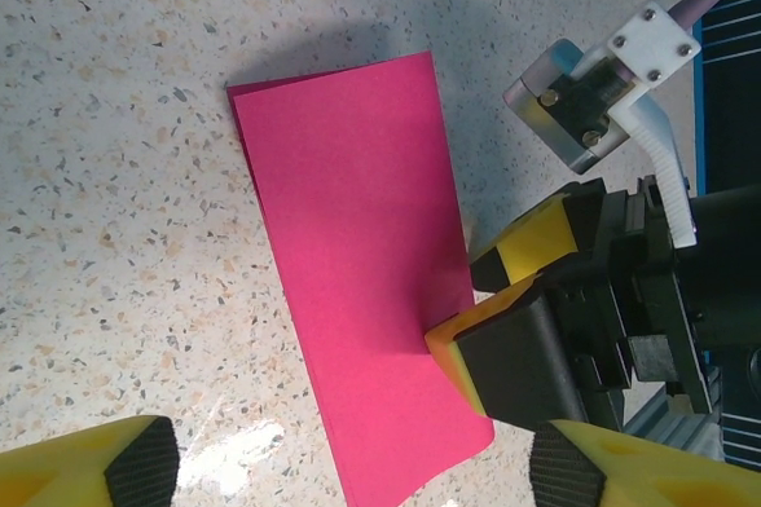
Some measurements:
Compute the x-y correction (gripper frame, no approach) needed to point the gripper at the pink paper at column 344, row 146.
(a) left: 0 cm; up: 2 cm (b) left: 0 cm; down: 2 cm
a

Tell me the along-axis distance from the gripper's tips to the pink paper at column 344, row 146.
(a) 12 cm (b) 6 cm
a

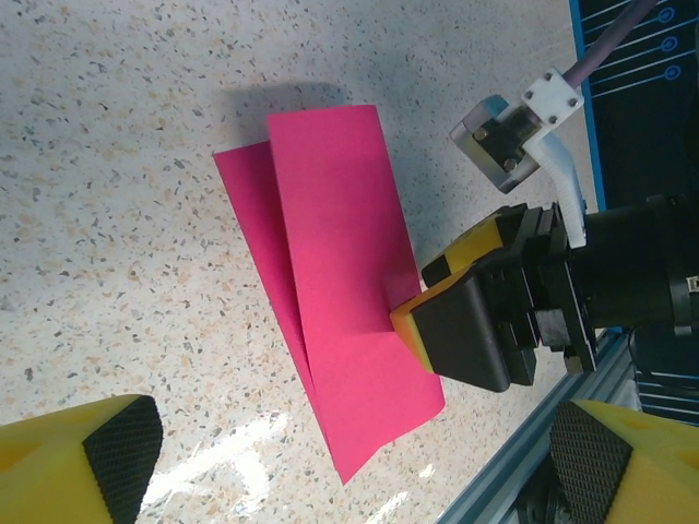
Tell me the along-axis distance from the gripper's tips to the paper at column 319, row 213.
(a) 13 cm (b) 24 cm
a

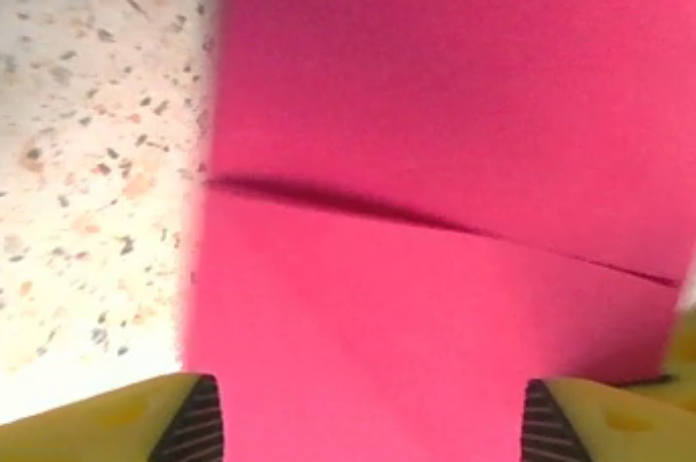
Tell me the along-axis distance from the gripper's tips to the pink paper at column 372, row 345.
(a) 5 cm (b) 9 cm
a

